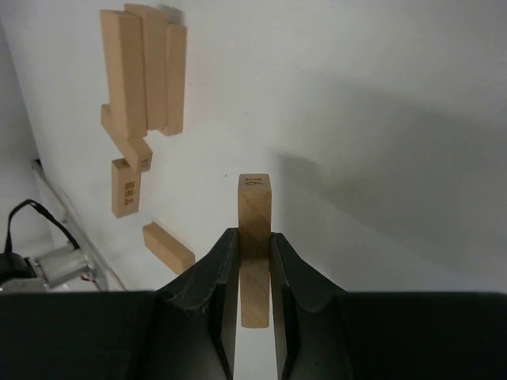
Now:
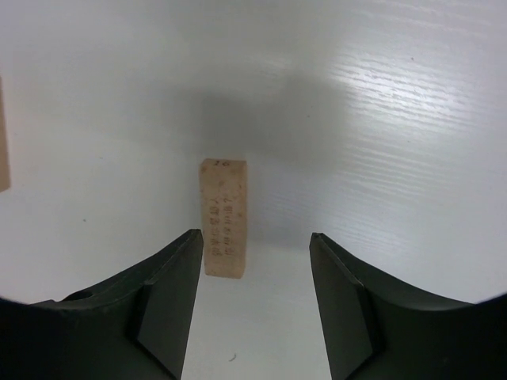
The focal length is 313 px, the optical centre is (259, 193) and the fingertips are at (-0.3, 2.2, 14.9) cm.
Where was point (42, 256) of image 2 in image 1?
[194, 198]
